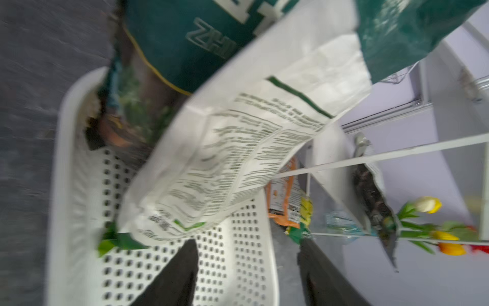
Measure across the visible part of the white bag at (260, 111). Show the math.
Actual size: about 24.8 cm
Opposite edges: (125, 232), (355, 27)
Size in pixels = sqrt((355 - 125)^2 + (232 - 27)^2) = 308 px
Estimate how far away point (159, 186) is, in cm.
13.7
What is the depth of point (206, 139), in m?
0.103
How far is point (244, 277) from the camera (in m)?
0.296
